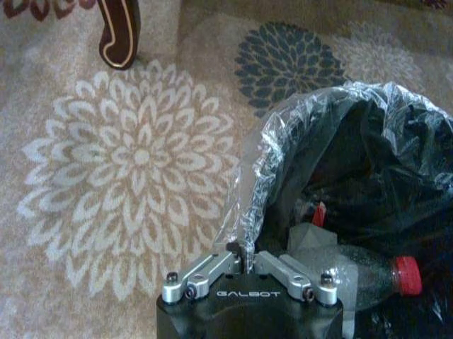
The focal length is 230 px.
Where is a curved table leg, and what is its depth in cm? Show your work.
Pixel: (118, 44)
Opposite edges: (102, 34), (139, 34)
Apparent size = 139 - 102 = 37 px
Real size ≈ 8.0 cm
Distance from the camera = focal length · real size / apparent size = 230 · 8.0 / 37 = 49.7 cm
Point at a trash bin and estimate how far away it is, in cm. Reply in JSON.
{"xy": [365, 150], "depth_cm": 21.0}
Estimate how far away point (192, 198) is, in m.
0.496
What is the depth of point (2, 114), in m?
0.483
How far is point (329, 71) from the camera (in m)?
0.721
